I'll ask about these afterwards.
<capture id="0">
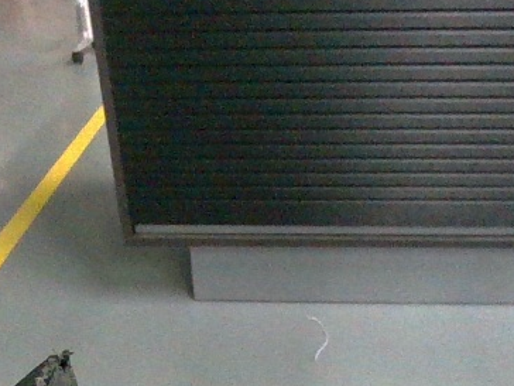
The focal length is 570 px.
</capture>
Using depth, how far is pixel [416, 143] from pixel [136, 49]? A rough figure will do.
41 centimetres.
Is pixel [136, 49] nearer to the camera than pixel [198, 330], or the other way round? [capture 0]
Pixel [136, 49].
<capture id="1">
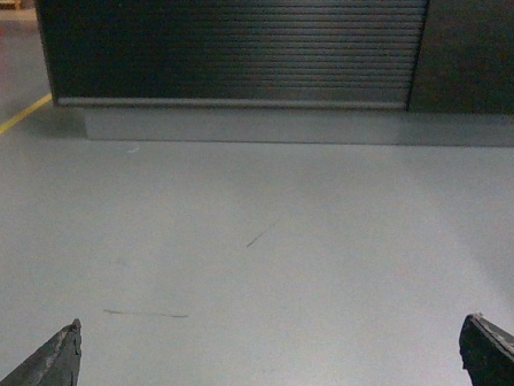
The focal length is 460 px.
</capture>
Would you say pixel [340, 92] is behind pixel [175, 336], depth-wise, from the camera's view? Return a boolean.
True
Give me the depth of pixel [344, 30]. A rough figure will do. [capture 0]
75 centimetres.
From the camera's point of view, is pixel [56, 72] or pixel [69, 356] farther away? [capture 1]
Pixel [56, 72].
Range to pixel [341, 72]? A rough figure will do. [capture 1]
170 centimetres.
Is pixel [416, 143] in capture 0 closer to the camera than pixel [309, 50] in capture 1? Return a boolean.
True
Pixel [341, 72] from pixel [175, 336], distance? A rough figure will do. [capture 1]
117 centimetres.
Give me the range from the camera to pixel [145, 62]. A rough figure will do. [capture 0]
78 centimetres.
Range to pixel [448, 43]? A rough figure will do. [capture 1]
165 centimetres.
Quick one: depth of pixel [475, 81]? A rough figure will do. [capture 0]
78 centimetres.
